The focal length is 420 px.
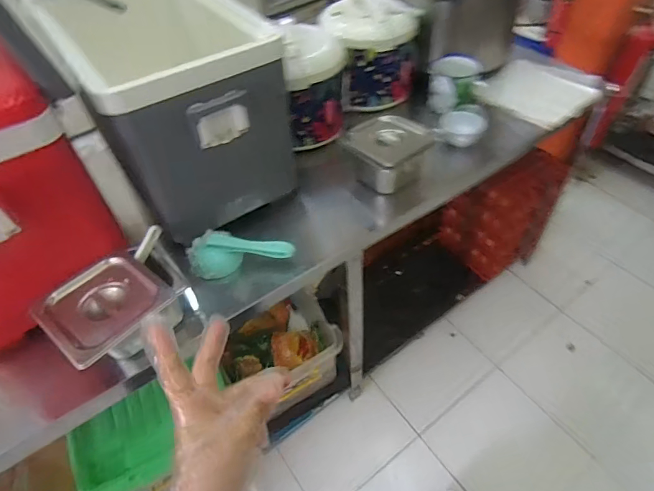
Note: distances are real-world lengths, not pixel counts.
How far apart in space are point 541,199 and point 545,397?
0.70m

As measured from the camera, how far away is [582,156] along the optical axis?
1.93 metres

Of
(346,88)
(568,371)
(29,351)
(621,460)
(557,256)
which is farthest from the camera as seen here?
(557,256)

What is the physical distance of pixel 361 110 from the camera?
108.3cm

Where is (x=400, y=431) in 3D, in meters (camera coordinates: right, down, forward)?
(0.254, 0.638, 1.407)

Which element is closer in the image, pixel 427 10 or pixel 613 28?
pixel 427 10

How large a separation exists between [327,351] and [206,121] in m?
0.73

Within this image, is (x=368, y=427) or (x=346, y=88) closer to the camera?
(x=346, y=88)

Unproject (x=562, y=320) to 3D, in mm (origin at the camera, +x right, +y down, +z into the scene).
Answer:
(889, 283, 1513)

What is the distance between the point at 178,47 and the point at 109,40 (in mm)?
126

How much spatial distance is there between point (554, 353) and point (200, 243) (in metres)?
1.32

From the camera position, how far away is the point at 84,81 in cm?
62.4

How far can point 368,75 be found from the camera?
1037 millimetres

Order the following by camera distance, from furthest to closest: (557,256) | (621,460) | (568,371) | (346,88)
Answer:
1. (557,256)
2. (568,371)
3. (621,460)
4. (346,88)

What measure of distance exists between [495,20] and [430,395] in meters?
1.29

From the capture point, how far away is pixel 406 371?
1.62 metres

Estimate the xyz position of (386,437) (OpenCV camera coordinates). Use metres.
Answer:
(0.205, 0.656, 1.407)

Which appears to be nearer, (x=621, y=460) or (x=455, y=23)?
(x=455, y=23)

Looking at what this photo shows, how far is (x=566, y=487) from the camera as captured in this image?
1.33 meters

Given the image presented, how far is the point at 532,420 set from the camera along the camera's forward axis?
4.648ft

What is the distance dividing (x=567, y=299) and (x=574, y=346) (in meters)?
0.30

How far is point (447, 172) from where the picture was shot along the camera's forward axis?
101.0cm

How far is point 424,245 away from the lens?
159.8cm
